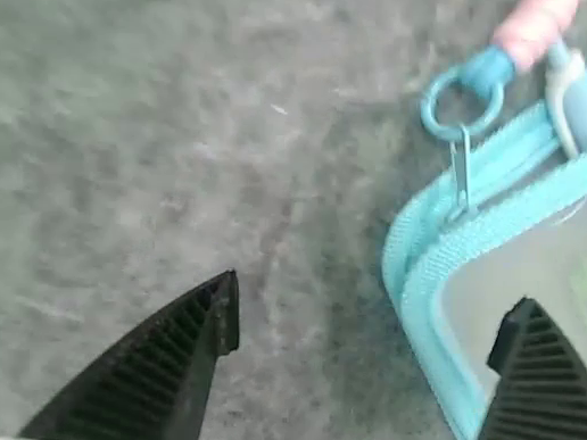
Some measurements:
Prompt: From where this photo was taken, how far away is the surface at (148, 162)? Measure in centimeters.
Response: about 13.2 cm

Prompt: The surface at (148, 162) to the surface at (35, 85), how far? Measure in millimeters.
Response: about 31 mm

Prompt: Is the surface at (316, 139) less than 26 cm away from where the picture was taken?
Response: yes

